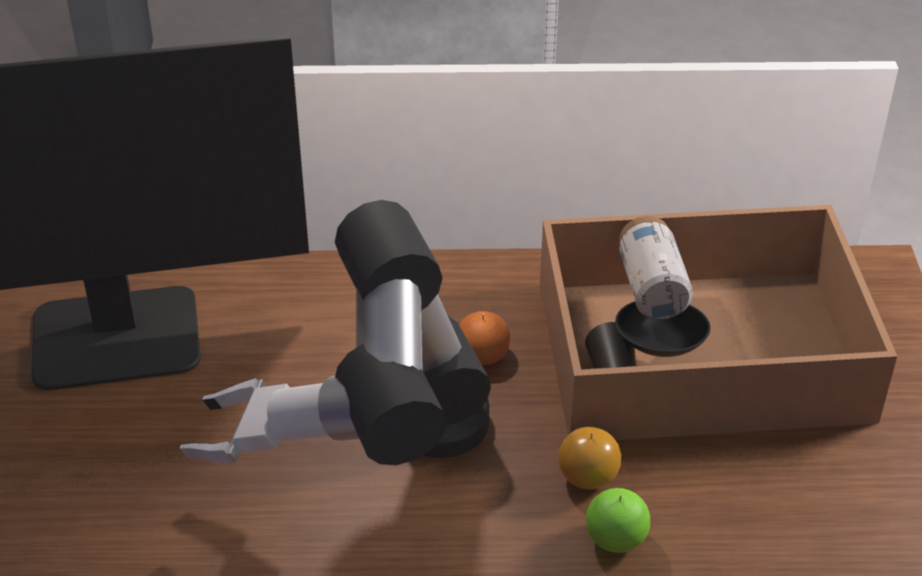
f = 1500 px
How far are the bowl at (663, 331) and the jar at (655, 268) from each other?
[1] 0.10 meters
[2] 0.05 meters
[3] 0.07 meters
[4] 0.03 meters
1
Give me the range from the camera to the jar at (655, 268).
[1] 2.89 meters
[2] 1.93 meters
2
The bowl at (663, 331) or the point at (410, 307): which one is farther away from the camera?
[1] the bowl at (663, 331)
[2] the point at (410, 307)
1
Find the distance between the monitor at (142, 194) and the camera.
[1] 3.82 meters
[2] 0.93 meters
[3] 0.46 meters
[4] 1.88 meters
4
